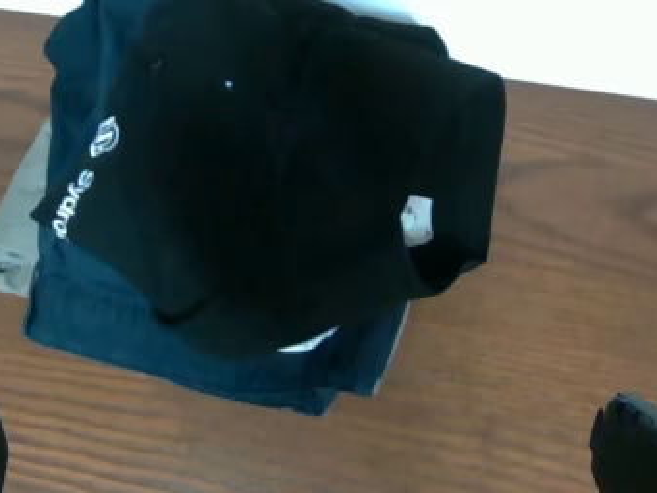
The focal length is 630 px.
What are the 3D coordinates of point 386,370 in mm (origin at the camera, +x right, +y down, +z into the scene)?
(39, 84, 435)

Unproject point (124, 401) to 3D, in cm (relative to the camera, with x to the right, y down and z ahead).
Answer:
(-13.5, 10.2, 41.4)

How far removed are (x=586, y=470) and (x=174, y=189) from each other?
0.323 meters

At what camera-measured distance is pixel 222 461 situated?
0.407 meters

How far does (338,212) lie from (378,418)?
161 millimetres

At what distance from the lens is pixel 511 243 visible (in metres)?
0.473

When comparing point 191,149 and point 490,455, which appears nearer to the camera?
point 191,149

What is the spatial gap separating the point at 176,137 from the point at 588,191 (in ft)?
1.078

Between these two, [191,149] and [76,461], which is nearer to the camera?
[191,149]

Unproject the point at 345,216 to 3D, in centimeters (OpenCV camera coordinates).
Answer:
(0.9, -1.6, 33.6)

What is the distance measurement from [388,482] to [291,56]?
0.274 meters

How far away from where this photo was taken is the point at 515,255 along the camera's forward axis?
0.471 meters

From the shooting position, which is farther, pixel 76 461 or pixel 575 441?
pixel 575 441

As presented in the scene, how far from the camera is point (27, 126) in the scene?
471 mm

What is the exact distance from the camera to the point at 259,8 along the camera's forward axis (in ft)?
1.182

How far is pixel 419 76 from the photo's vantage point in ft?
1.114

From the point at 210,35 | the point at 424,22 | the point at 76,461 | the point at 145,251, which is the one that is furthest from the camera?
the point at 424,22

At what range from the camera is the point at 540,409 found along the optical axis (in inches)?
17.15

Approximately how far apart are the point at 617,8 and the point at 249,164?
287 mm

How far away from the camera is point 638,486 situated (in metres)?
0.087

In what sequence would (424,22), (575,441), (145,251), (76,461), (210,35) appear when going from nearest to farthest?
(145,251) → (210,35) → (76,461) → (575,441) → (424,22)

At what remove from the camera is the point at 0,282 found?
39.7 centimetres

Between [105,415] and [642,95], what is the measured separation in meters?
0.483
